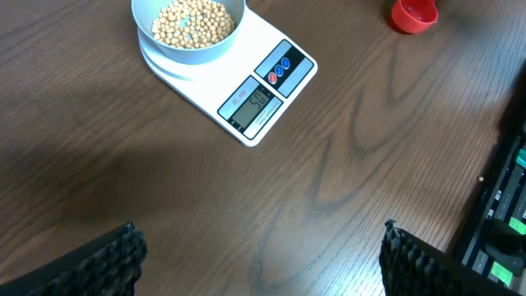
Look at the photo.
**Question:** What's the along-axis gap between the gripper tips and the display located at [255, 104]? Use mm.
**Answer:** Still 253 mm.

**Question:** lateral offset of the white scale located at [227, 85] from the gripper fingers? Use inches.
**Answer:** About 1.8 in left, I think.

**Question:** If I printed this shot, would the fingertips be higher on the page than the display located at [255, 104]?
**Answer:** No.

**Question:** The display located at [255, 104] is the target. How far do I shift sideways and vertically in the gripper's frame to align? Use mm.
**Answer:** Go 12 mm left and 26 mm down.

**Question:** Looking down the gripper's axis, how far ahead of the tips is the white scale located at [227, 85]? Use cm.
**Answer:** 26.1 cm from the fingertips.

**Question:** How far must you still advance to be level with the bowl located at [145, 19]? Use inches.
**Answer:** Approximately 10.2 in.

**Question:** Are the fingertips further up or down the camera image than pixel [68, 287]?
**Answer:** In the camera image, the fingertips appear further up.

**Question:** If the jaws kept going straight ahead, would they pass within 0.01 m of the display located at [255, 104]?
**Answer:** no

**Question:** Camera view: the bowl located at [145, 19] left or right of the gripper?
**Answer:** Looks like left.

